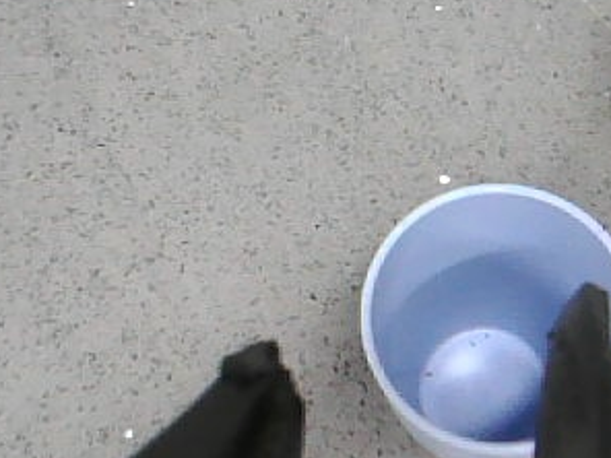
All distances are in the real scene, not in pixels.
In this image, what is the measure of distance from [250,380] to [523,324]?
0.903 feet

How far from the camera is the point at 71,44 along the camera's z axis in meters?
0.456

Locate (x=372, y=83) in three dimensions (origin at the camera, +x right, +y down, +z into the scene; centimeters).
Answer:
(2.8, -6.2, 43.0)

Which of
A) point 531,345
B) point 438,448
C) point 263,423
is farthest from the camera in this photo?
point 531,345

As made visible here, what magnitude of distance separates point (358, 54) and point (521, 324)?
5.58 inches

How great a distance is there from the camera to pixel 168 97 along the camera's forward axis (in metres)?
0.440

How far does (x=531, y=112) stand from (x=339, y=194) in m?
0.088

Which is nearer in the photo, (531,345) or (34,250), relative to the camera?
(531,345)

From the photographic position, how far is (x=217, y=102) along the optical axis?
1.431 feet

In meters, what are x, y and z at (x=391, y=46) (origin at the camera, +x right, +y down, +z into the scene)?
(0.037, -0.079, 0.436)

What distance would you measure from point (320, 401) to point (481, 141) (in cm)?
12.4

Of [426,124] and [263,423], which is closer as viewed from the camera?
[263,423]

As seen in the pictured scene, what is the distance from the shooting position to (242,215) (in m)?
0.415

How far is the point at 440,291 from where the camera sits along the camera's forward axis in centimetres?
34.6

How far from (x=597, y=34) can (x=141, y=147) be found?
200 mm

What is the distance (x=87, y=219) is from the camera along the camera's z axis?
16.66 inches

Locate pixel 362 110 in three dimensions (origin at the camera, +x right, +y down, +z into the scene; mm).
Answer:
(24, -50, 426)

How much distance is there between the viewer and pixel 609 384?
0.102 m

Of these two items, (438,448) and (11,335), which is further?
(11,335)

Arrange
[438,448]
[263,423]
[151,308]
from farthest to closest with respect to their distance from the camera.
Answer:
[151,308], [438,448], [263,423]

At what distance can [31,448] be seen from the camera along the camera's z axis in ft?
1.283

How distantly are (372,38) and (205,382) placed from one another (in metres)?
0.163

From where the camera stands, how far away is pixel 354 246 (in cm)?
40.3
